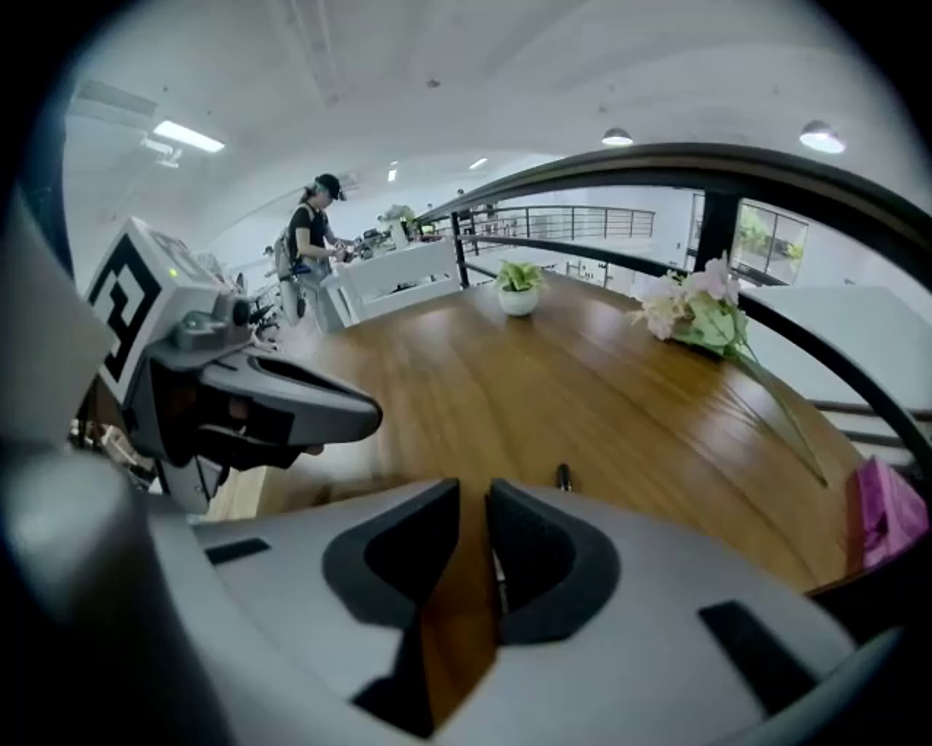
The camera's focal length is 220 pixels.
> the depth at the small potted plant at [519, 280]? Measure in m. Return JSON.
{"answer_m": 0.306}
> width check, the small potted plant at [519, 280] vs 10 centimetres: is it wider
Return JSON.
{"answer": false}
